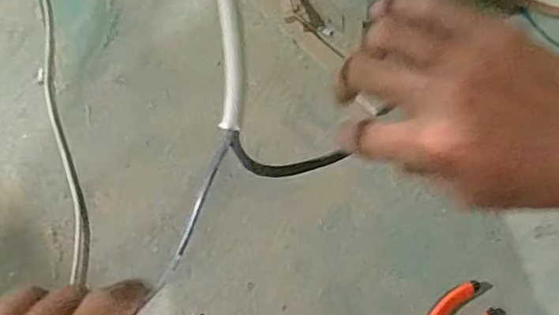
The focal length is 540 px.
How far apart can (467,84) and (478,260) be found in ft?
1.660

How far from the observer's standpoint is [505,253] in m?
0.677

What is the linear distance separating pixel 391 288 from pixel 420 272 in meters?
0.043

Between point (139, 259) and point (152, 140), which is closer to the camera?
point (139, 259)

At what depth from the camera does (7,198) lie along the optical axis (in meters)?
0.831

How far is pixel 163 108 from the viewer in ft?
2.858

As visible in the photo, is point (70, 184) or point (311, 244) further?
point (70, 184)

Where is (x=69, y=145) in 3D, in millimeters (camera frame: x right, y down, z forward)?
(-313, -18, 851)

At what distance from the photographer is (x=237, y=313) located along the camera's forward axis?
0.698 m

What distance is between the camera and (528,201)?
0.244 m

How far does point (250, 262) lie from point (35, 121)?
42.1cm

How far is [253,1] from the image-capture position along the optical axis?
93.5 cm

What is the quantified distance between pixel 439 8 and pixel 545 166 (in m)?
0.090

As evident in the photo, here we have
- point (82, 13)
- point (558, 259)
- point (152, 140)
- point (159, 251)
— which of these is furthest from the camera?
point (82, 13)

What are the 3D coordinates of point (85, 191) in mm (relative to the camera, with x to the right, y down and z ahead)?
(-275, 49, 811)

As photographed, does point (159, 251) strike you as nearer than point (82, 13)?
Yes

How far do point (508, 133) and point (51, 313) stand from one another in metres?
0.208

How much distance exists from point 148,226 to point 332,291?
27.2cm

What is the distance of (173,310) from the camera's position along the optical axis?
703 mm

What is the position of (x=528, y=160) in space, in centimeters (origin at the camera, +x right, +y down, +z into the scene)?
(11.1, 0.1, 23.2)

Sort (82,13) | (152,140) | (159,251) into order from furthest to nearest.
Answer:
(82,13) > (152,140) > (159,251)

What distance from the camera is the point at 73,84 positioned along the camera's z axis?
90.8 centimetres

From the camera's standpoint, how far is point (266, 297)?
0.707m
